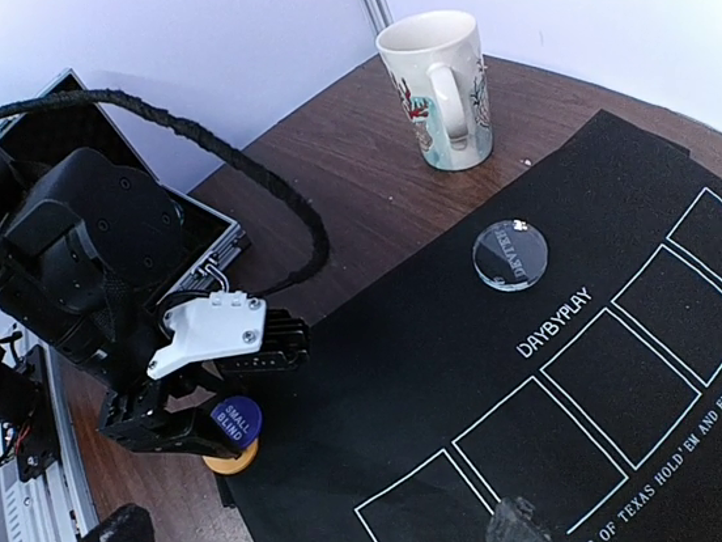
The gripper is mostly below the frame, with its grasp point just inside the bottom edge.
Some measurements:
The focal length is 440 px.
how far is the orange disc at pixel (223, 466) in front of gripper along the direction its pointing
(a) 365 millimetres
(b) 172 millimetres
-> b
What's the sideways correction so the jaws line up with the blue disc at pixel (237, 415)?
(a) 61 millimetres to the left
(b) 61 millimetres to the right
-> a
How far is the blue disc at pixel (237, 415) in front of your fingers, counting only the direction they point?
(a) 202 millimetres
(b) 122 millimetres
-> a
